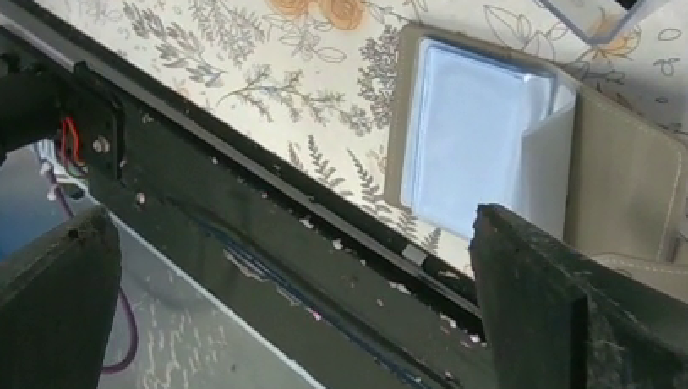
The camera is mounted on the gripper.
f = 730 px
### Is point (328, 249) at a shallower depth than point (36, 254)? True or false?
false

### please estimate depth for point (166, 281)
61.7 centimetres

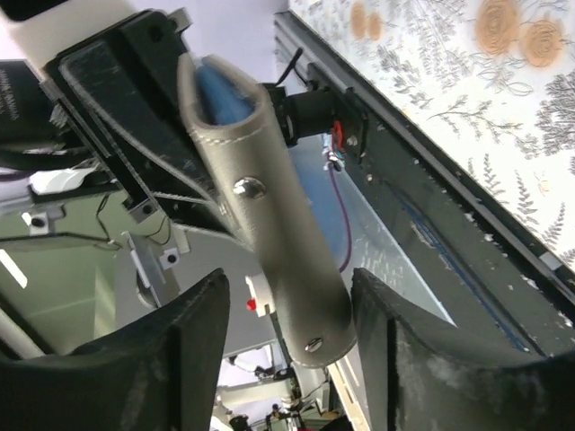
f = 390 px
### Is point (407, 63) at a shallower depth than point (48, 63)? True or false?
false

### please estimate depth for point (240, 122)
9.9 centimetres

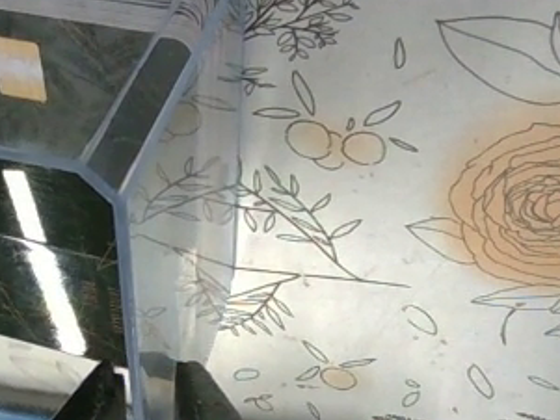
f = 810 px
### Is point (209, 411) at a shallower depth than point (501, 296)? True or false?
true

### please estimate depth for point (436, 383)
20.3 centimetres

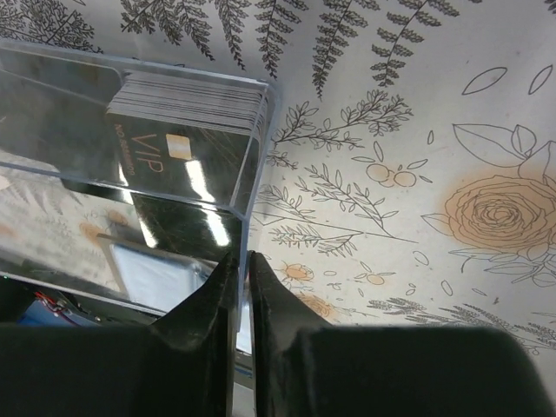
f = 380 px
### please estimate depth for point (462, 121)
12.7 centimetres

